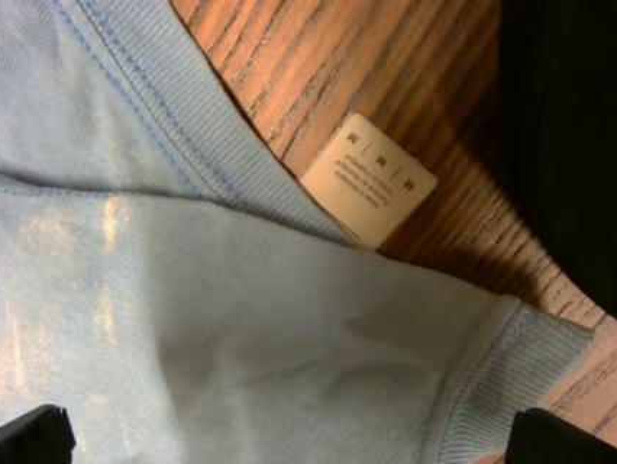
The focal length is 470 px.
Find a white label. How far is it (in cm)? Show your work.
Pixel: (367, 180)
Edges: (327, 145), (406, 218)
Size in the image = sqrt((406 - 327)**2 + (218 - 145)**2) = 108 px
Real size ~ 2.6 cm
Depth = focal length * real size / size in the image = 470 * 2.6 / 108 = 11.3 cm
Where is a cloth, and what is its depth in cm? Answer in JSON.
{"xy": [93, 263], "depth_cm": 13.3}
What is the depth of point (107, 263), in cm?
13.2
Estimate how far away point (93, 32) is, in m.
0.113
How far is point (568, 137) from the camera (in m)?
0.100
